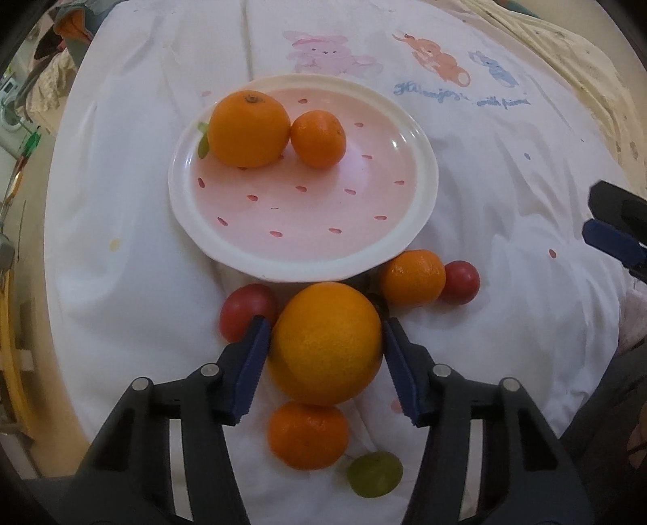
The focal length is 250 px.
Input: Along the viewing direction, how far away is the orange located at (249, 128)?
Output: ~14.2 cm
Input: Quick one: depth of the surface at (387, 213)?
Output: ~17.1 cm
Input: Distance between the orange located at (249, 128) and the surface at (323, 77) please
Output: ~11.1 cm
